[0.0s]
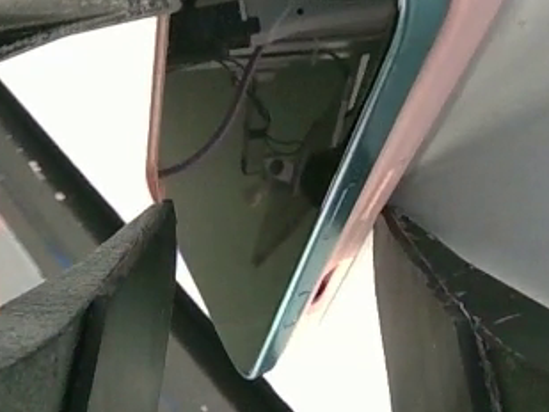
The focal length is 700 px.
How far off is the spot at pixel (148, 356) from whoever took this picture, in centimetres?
12 cm
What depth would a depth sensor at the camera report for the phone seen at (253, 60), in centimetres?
13 cm
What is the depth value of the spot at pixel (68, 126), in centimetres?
30 cm
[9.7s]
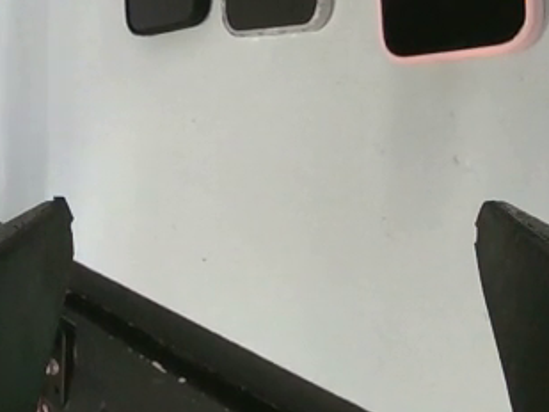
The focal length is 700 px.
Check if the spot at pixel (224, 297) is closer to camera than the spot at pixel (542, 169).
No
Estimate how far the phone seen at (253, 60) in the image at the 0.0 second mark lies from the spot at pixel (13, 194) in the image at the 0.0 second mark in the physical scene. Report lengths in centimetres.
35 cm
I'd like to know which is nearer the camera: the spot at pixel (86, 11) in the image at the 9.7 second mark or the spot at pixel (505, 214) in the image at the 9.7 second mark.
The spot at pixel (505, 214) in the image at the 9.7 second mark
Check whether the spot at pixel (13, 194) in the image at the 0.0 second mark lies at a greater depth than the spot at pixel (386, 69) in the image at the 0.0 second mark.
Yes
